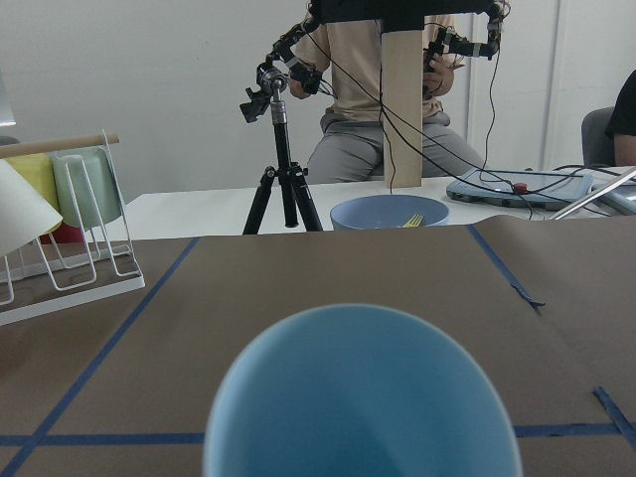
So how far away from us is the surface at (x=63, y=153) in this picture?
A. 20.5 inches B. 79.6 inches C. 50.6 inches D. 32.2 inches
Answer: A.
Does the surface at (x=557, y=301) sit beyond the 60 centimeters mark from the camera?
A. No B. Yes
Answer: A.
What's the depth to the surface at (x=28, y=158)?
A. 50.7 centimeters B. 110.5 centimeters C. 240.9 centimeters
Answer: A.
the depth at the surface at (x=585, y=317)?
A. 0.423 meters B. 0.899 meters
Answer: A.
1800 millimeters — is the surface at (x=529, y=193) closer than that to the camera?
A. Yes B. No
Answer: A.
